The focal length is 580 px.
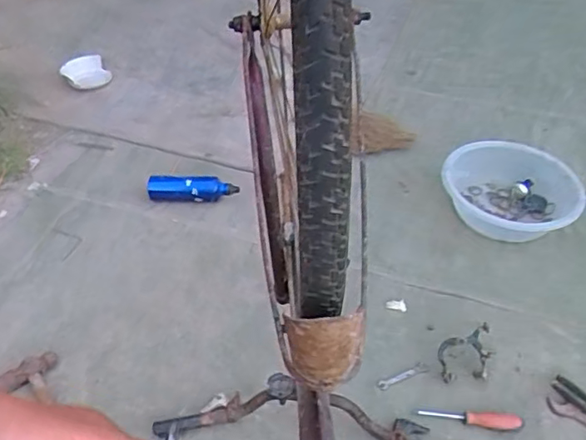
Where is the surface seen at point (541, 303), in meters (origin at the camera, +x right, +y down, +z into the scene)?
(0.527, 0.178, 1.257)

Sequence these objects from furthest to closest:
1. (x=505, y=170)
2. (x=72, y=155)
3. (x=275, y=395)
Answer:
(x=72, y=155) > (x=505, y=170) > (x=275, y=395)

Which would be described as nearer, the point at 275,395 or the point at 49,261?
the point at 275,395

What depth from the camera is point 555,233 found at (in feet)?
4.420

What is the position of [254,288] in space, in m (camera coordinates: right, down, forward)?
(-0.089, 0.156, 1.320)

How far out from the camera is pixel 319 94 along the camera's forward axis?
29.7 centimetres

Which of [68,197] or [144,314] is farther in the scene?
[68,197]

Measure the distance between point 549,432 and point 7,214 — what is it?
140.4 cm

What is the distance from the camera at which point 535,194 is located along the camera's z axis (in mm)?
1404

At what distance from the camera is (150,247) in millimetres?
1455

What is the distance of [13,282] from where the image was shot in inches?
55.12

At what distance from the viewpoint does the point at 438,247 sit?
138.7 centimetres

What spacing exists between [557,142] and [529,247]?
37.3 centimetres

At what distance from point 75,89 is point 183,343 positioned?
1172mm

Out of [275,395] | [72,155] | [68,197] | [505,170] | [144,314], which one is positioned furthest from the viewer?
[72,155]

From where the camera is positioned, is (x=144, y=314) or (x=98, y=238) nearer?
(x=144, y=314)

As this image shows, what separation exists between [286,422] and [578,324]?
629mm

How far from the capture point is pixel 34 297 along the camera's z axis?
1370 millimetres

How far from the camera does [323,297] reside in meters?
0.389

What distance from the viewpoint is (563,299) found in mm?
1259

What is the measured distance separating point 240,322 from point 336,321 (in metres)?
0.926

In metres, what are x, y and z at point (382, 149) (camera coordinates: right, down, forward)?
(0.243, -0.192, 1.597)

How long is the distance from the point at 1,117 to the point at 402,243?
1.407m
